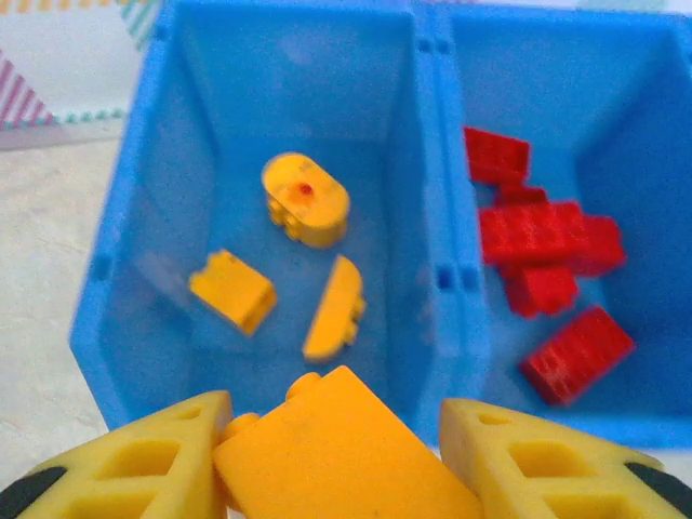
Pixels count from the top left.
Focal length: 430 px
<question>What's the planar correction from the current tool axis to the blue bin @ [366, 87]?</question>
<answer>Right: 17 mm and up: 54 mm.</answer>
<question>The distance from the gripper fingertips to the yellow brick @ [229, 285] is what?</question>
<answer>About 171 mm.</answer>
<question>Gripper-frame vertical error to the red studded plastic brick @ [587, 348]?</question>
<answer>Down: 88 mm.</answer>
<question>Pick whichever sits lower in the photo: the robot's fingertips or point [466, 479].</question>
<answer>Point [466, 479].</answer>
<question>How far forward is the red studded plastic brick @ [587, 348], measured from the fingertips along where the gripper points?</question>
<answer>About 139 mm.</answer>
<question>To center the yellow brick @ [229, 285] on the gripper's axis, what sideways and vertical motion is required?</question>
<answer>Left: 65 mm and down: 50 mm.</answer>
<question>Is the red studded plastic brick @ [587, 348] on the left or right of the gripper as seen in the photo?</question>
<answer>Right.</answer>
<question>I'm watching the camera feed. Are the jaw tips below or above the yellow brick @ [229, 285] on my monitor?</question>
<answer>Below.</answer>
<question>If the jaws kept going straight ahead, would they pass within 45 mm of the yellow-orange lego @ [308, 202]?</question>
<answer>Yep.</answer>
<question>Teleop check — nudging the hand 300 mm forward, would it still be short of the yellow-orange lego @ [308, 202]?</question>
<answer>Nope.</answer>
